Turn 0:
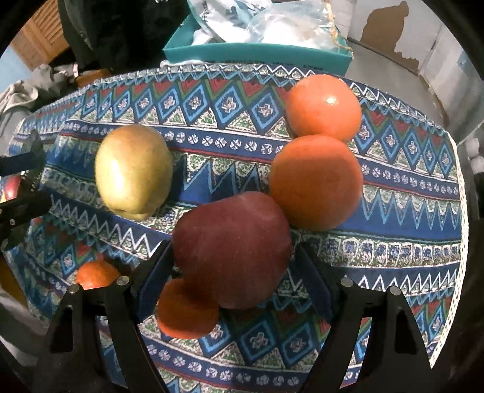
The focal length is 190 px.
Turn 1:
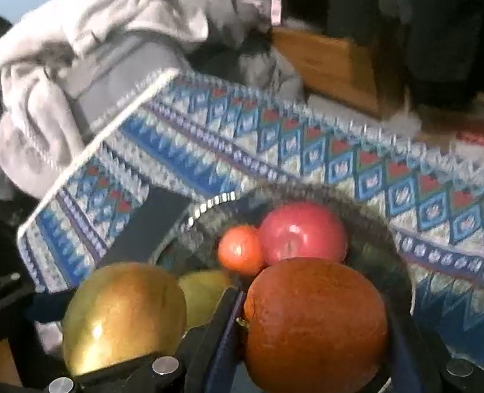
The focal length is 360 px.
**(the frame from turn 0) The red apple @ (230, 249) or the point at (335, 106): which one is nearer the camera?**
Going with the red apple @ (230, 249).

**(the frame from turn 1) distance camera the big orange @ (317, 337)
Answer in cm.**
Roughly 8.6 cm from the viewpoint.

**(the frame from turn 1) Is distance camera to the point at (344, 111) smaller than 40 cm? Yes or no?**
No.

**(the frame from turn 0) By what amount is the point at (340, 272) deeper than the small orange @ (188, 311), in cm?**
3.0 cm more distance.

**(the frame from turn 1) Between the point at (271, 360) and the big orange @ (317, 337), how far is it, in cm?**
approx 1.5 cm

